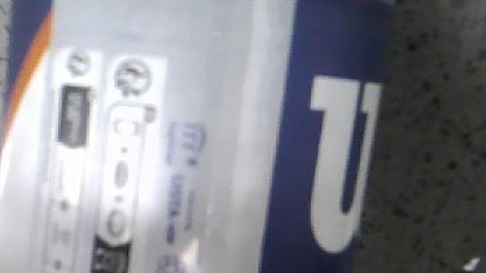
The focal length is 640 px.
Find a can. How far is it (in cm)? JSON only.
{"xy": [201, 26], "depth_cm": 9.5}
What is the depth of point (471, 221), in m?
0.162
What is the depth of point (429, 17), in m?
0.159
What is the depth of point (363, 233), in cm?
16.8
